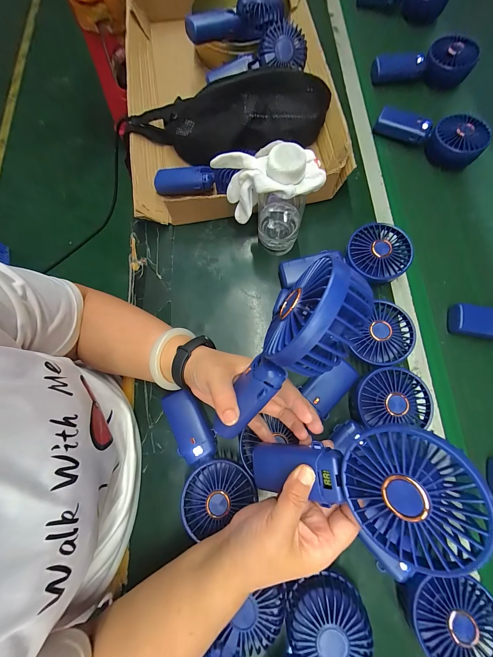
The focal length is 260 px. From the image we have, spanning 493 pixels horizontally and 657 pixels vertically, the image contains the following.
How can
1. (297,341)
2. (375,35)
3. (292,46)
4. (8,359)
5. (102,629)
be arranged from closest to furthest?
1. (297,341)
2. (8,359)
3. (102,629)
4. (292,46)
5. (375,35)

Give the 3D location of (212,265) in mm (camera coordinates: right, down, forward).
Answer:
(-55, -101, 412)

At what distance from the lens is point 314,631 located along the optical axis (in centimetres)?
25.9

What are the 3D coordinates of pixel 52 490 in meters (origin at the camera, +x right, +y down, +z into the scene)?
(-0.148, 0.124, 0.196)

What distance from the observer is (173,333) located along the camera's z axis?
1.032ft

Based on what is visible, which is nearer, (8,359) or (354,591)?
(8,359)

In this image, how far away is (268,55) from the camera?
0.438 metres

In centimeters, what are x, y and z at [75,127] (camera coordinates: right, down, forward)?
(-84.3, -99.2, 126.4)

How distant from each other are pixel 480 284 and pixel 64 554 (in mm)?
607

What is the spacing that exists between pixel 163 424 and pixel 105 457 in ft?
0.335

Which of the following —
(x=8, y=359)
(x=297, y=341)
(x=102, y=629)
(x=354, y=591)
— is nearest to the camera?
(x=297, y=341)

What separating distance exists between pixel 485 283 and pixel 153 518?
599mm

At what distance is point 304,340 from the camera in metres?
0.159

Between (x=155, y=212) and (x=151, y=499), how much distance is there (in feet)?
1.370

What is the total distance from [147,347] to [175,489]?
0.623ft

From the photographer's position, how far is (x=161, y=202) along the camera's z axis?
0.418 metres

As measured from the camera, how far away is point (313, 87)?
0.390 m

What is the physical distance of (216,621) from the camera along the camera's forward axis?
0.215 m

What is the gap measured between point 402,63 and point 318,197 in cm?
35.8

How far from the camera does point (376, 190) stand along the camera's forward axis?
459 millimetres

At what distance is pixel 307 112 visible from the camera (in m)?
0.408

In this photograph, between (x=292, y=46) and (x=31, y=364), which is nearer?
(x=31, y=364)

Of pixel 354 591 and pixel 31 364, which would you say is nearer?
pixel 31 364
